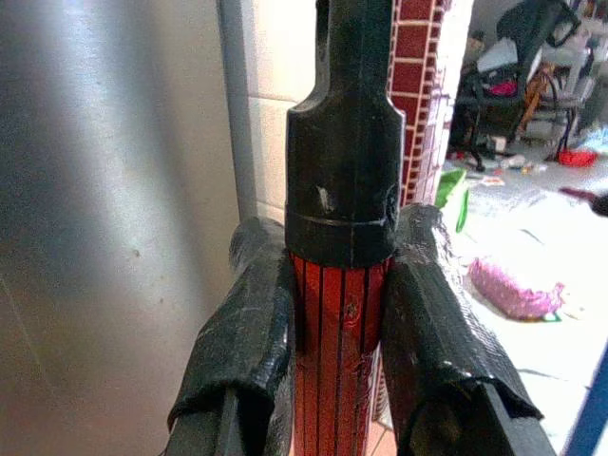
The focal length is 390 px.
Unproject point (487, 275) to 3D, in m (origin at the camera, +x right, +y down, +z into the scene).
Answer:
(0.616, 0.160, 1.298)

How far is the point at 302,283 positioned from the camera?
0.079 meters

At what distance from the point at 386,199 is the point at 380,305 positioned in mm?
23

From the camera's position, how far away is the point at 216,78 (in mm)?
661

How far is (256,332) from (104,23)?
568mm

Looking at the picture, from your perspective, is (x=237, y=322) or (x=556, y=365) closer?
(x=237, y=322)

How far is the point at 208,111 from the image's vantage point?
66.7cm

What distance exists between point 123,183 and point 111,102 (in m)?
0.116

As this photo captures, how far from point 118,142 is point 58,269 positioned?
0.635 feet

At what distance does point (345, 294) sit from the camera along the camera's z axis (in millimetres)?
76

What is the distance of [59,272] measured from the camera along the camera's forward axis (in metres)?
0.533

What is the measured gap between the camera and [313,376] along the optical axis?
0.297ft

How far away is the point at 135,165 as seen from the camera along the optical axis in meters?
0.581

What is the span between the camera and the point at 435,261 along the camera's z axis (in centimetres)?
7.7

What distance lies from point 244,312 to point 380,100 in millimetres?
43

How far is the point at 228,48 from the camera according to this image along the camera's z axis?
77.8cm

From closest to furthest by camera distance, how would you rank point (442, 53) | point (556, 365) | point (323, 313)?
point (323, 313) < point (442, 53) < point (556, 365)

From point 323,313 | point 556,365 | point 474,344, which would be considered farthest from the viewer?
point 556,365

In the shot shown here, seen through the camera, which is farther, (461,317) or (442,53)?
(442,53)

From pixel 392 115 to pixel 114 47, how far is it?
559 mm

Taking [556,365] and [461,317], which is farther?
[556,365]

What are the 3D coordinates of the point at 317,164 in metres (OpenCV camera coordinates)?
(0.002, -0.011, 0.069)

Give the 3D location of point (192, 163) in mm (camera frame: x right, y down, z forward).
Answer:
(-196, -111, 669)
